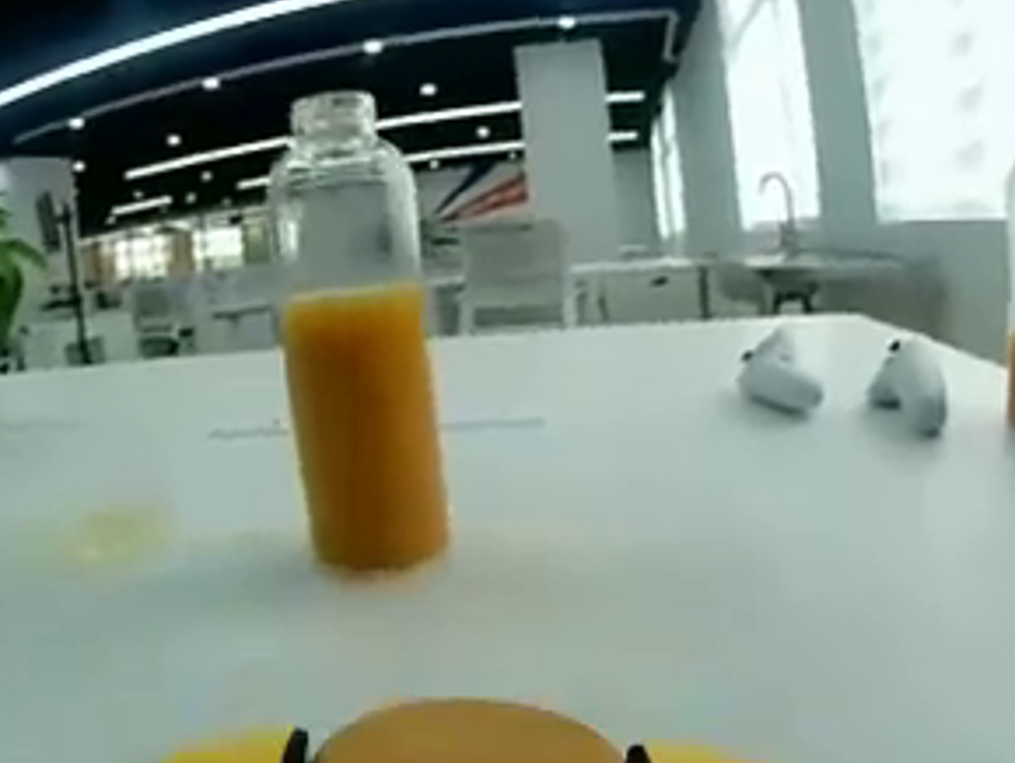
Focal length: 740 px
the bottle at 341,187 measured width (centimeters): 6.2
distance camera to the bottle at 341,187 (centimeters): 29.4
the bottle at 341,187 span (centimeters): 20.6
